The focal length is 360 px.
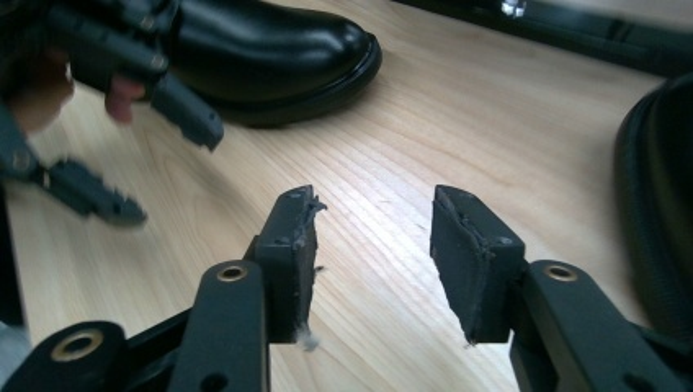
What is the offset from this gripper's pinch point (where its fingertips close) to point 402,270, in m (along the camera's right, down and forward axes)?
(0.019, 0.030, 0.061)

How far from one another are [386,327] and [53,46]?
0.205m

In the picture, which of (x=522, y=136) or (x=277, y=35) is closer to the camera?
(x=522, y=136)

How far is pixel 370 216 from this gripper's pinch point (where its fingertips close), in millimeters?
83

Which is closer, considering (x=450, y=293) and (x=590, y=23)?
(x=450, y=293)

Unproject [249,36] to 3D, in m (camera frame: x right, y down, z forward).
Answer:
(-0.062, -0.102, 0.228)

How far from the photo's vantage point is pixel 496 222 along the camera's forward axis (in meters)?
0.079

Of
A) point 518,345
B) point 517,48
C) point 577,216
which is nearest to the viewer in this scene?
point 518,345

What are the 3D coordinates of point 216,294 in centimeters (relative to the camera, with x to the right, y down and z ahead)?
(-2.3, 1.8, 6.3)

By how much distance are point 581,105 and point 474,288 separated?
0.180 metres

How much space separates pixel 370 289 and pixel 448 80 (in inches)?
5.94

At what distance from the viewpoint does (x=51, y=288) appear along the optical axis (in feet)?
0.740

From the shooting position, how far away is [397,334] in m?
0.158

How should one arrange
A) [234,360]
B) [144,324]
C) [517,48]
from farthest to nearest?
[517,48] > [144,324] > [234,360]

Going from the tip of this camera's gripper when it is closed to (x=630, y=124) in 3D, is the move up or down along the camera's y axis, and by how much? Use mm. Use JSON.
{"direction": "up", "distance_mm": 37}

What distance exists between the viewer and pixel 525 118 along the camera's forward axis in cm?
20.6

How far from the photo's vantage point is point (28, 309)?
221 mm

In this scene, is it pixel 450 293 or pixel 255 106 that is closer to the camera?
pixel 450 293

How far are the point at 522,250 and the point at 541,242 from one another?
0.110 m

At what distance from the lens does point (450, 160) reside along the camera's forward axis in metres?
0.202

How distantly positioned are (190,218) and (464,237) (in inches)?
7.70

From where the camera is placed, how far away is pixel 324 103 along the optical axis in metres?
0.236

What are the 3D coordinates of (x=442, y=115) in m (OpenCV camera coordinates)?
(0.060, -0.051, 0.223)

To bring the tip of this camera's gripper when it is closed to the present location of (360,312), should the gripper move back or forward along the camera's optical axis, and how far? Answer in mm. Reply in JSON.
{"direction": "forward", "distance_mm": 55}

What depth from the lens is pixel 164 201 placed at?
24.3 centimetres

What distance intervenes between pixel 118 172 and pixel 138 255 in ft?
0.291

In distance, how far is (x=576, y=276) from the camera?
67 millimetres
